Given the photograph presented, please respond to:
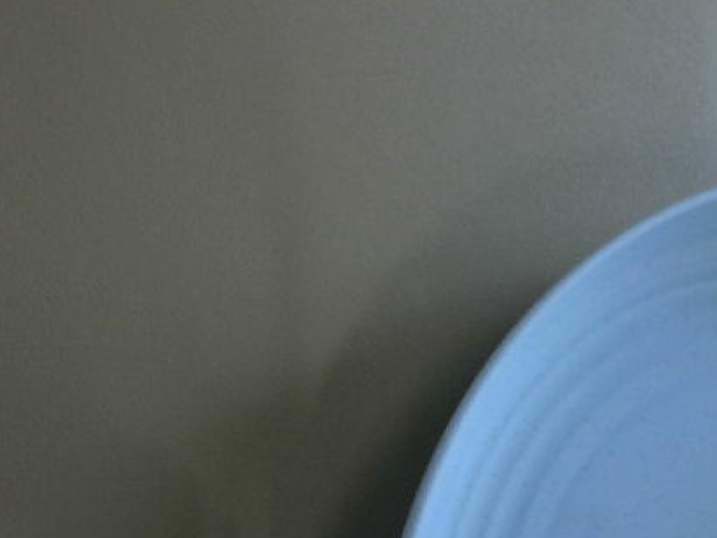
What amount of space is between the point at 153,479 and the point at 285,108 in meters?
0.087

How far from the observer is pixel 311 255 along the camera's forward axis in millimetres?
184

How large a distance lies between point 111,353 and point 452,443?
0.075 meters

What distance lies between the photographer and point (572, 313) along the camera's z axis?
0.180 meters

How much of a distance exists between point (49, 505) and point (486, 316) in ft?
0.346

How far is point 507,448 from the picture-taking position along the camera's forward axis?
0.591 feet

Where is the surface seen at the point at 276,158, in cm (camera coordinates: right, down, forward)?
(-1.8, -2.5, 18.4)

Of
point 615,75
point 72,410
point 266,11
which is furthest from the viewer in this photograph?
point 615,75

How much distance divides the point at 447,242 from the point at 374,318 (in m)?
0.026

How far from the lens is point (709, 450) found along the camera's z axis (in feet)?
0.666

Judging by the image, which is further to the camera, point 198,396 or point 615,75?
point 615,75

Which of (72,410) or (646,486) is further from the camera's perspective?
(646,486)

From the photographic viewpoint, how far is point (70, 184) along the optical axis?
0.565ft

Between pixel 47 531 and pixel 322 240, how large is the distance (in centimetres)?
8.5

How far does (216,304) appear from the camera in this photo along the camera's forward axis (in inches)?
6.98

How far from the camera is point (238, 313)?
0.585 ft

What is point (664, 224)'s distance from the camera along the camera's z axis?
181 mm

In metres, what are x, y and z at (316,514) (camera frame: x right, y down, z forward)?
(-0.009, 0.055, 0.178)

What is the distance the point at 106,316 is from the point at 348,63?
79mm

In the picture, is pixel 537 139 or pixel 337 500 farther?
pixel 537 139

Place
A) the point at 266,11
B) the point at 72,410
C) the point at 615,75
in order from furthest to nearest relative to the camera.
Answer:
1. the point at 615,75
2. the point at 266,11
3. the point at 72,410

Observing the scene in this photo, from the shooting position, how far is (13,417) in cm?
16.4

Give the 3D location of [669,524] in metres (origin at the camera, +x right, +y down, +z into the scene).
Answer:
(0.078, 0.064, 0.198)
